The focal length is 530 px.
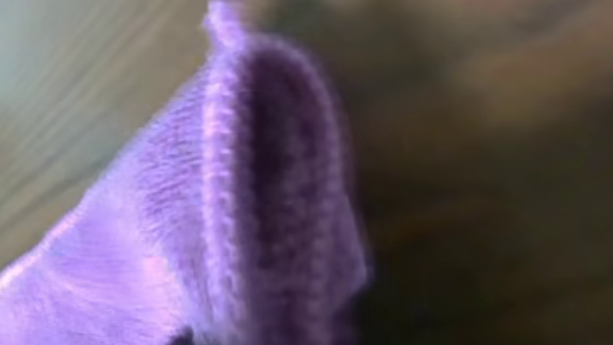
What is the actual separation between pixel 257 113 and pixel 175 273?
0.04m

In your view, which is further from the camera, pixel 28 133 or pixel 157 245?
pixel 28 133

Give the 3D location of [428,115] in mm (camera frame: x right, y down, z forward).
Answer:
(19, -9, 85)

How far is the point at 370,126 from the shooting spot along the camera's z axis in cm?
9.1

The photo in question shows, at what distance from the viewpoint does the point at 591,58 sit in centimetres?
7.2

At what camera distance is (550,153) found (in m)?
0.07

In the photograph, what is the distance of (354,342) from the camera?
0.09m

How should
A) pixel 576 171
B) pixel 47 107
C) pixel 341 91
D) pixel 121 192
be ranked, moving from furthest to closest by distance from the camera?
pixel 47 107
pixel 121 192
pixel 341 91
pixel 576 171

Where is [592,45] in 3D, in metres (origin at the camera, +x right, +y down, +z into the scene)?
(0.036, -0.016, 0.072)

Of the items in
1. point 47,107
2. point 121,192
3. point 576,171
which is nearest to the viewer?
point 576,171

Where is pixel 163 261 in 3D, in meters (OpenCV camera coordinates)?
(-0.030, 0.019, 0.107)

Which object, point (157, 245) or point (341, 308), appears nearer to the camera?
point (341, 308)

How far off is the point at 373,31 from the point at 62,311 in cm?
10.9

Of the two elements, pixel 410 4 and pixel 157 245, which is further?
pixel 157 245

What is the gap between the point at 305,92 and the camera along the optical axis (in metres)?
0.09

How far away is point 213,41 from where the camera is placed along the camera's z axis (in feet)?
0.39

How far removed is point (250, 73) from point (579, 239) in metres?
0.06

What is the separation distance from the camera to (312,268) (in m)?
0.09

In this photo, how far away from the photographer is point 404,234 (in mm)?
85

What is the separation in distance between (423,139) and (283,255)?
0.094ft

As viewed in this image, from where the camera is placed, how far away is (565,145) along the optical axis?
0.07 metres

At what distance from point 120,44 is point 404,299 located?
0.11 meters
